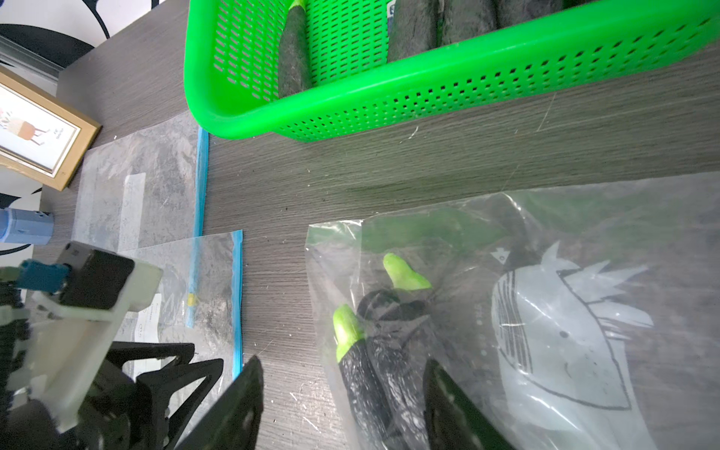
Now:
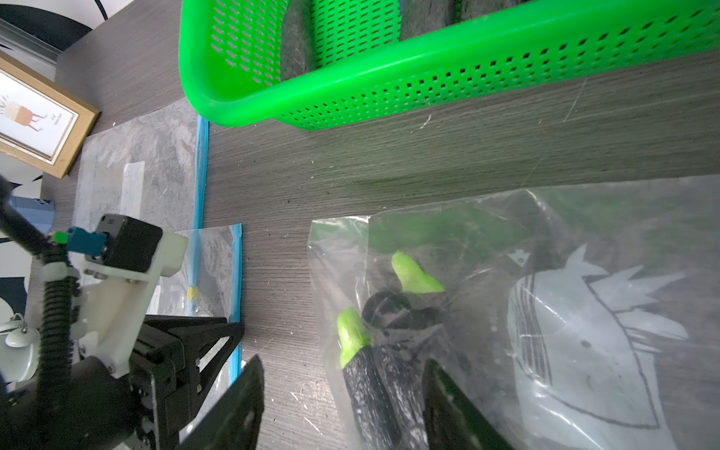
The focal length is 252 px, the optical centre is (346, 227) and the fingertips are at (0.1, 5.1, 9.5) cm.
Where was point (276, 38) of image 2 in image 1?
[273, 57]
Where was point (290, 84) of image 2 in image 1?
[288, 101]
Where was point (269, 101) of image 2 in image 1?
[268, 116]
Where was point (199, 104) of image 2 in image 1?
[203, 120]
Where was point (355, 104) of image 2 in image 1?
[348, 117]
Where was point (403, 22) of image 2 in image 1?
[390, 43]
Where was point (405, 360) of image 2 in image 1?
[395, 349]
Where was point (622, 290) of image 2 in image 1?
[593, 283]
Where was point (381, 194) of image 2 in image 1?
[374, 200]
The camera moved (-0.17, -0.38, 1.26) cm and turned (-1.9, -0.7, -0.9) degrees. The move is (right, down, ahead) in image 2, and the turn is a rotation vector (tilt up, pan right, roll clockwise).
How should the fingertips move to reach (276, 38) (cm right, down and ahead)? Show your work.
Match in image 1: (273, 57)
Lens distortion: small
Without the rotation = (273, 57) rotated by (1.9, 0.7, 0.9) degrees = (277, 44)
Disparity in y = 44 - 38 = 6 px, too small to triangulate
Estimated depth ≈ 23.9 cm
Right of the camera ≈ -6.6 cm
Down from the camera ≈ -16.7 cm
Offset = (right, down, depth) - fingertips = (-6.6, -16.7, 23.9) - (0.1, 5.1, 9.5) = (-6.7, -21.8, 14.4) cm
Is that point where the fingertips would close? no
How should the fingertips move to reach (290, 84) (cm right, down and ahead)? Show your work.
Match in image 1: (288, 101)
Lens distortion: small
Without the rotation = (288, 101) rotated by (1.9, 0.7, 0.9) degrees = (292, 90)
Disparity in y = 90 - 84 = 6 px, too small to triangulate
Estimated depth ≈ 13.4 cm
Right of the camera ≈ -3.0 cm
Down from the camera ≈ -7.1 cm
Offset = (right, down, depth) - fingertips = (-3.0, -7.1, 13.4) - (0.1, 5.1, 9.5) = (-3.1, -12.2, 3.9) cm
Is that point where the fingertips would close? no
